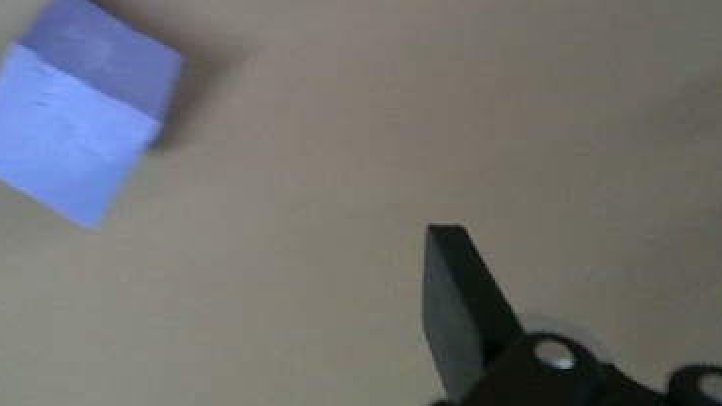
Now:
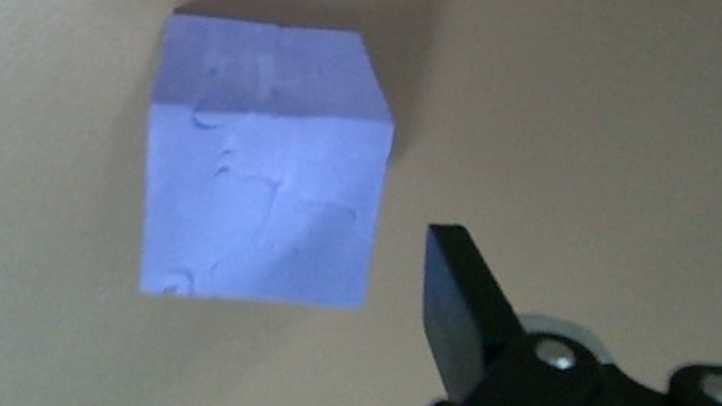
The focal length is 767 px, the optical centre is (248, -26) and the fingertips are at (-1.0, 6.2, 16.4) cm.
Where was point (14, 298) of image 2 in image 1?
out of view
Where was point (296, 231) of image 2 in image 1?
[73, 163]
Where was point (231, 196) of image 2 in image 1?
[41, 122]
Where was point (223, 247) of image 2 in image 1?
[22, 152]
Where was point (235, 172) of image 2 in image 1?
[50, 108]
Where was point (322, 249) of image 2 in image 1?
[83, 181]
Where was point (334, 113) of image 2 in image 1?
[128, 101]
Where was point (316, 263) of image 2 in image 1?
[76, 188]
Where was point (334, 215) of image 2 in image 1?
[99, 163]
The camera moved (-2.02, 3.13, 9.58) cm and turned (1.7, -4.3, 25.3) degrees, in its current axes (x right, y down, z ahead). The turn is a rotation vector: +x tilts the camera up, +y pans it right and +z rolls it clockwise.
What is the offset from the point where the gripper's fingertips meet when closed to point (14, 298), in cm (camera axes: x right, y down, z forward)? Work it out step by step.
In image 1: out of view, so can't triangulate
Depth by eye ≈ 28.1 cm
Right of the camera ≈ -8.7 cm
Down from the camera ≈ 12.0 cm
From the fingertips = (right, down, depth) - fingertips = (-8.7, 12.0, 28.1) - (-1.0, 6.2, 16.4) = (-7.7, 5.8, 11.7) cm
Between the fingers? no
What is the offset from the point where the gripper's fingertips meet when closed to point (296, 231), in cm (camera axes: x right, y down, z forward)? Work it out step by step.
In image 1: (73, 163)
Lens distortion: small
Corrected for the turn = (73, 163) rotated by (-1.7, 4.3, -25.3) degrees = (231, 229)
Shift in x = 231 - 296 = -65 px
Pixels from centre = 231 - 248 = -17 px
Depth = (focal length × move right - pixels from centre × move ahead) / shift = (767 × (-2.02) - (-17) × 9.58) / (-65) = (-1549.34 - (-162.86)) / (-65) = -1386.48 / (-65) = 21.3 cm
Right of the camera = (x - centre x) × depth / focal length = (296 - 248) × 21.3 / 767 = 1.3 cm
Down from the camera = (y - centre y) × depth / focal length = (231 - (-26)) × 21.3 / 767 = 7.1 cm
From the fingertips = (right, down, depth) - fingertips = (1.3, 7.1, 21.3) - (-1.0, 6.2, 16.4) = (2.3, 0.9, 4.9) cm
Between the fingers? no
